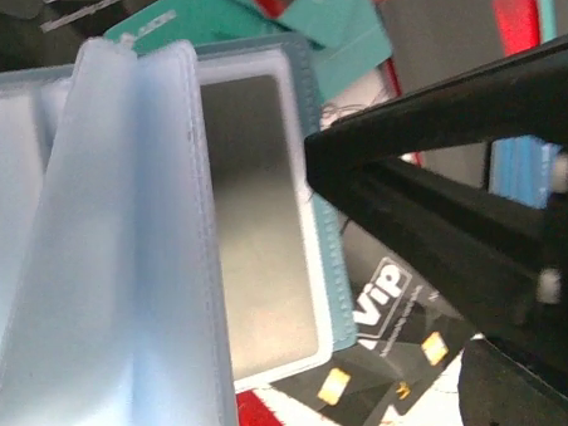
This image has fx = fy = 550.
Hit the black VIP card at x=378, y=376 sideways toward the farthest side edge of the frame. Which way is that, right or left? left
To extend this photo's scene beyond the black VIP card at x=378, y=376, continuing away from the gripper, should I add canvas on the left or right edge? right
